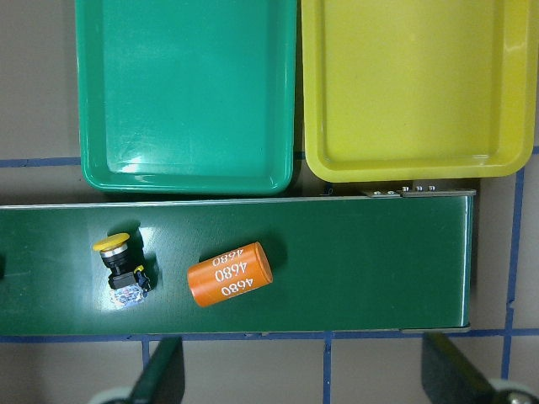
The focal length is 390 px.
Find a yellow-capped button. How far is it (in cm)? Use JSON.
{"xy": [114, 240], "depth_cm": 41.8}
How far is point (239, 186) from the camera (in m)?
0.47
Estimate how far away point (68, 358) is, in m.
0.53
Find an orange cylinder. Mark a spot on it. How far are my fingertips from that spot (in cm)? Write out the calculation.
Where the fingertips would meet: pixel (300, 343), depth: about 16.0 cm
Orange cylinder: pixel (238, 271), depth: about 40.8 cm
Forward = object depth - fingertip depth = 40.8 - 16.0 = 24.8 cm
Right of the fingertips: about -4.6 cm
Down from the fingertips: about 1.5 cm
Total distance = sqrt(forward^2 + right^2 + down^2) = sqrt(24.8^2 + (-4.6)^2 + 1.5^2) = 25.3 cm
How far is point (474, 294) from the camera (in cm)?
50.9
